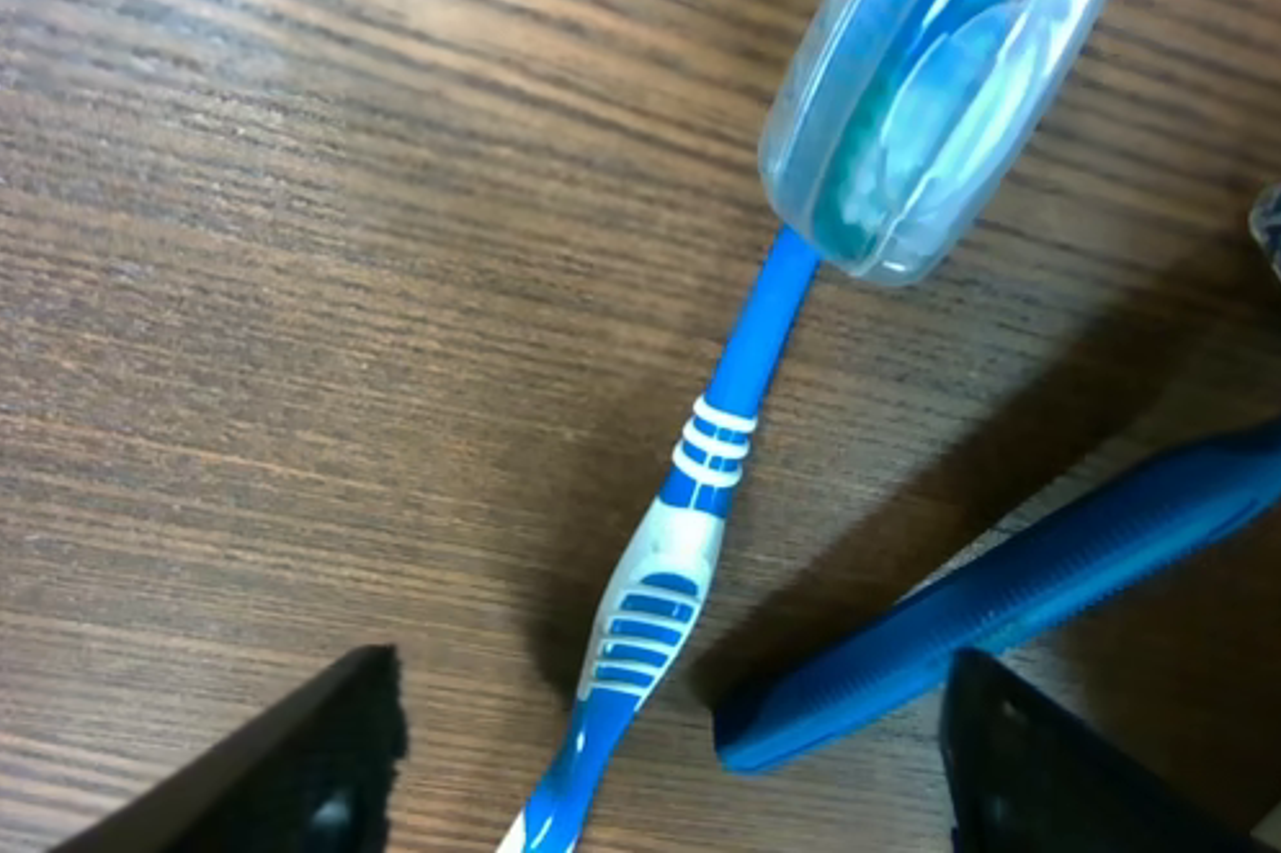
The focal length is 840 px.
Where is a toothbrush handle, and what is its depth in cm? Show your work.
Position in the image: (663, 599)
Opposite edges: (634, 536), (711, 571)
Size in the image = √((711 - 634)² + (571 - 536)²) = 85 px
Physical size ≈ 1.2 cm
Distance from the camera = focal length · physical size / size in the image = 840 · 1.2 / 85 = 11.9 cm
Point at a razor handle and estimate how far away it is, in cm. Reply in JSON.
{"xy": [1063, 581], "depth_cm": 10.7}
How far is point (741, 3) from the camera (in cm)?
9.0
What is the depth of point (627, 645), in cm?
12.2
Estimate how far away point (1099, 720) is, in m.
0.14
